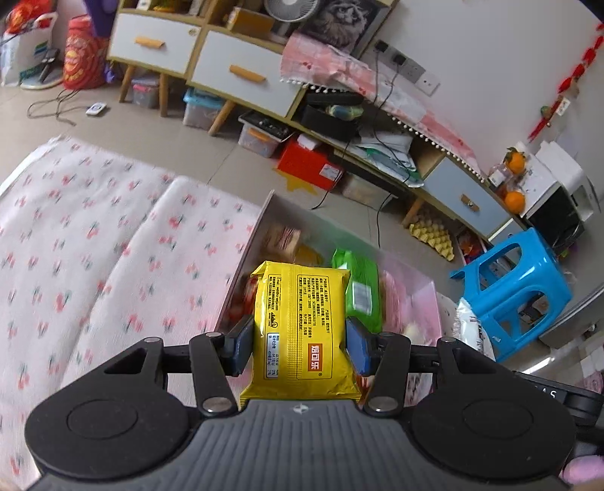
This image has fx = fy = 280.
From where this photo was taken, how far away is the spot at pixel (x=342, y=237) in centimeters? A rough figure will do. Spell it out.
thirty-two centimetres
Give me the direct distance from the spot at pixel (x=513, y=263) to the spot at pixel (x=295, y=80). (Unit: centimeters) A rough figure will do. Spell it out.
one hundred thirty-four centimetres
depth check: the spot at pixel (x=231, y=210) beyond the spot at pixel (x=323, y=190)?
no
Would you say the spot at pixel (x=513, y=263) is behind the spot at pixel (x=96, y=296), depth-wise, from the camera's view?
yes
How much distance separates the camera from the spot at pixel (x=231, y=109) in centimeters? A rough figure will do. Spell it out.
eighty-eight centimetres
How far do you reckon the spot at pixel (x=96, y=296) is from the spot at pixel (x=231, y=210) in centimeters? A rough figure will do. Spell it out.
eighteen centimetres
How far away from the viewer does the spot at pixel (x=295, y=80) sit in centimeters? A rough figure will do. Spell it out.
seventy-five centimetres
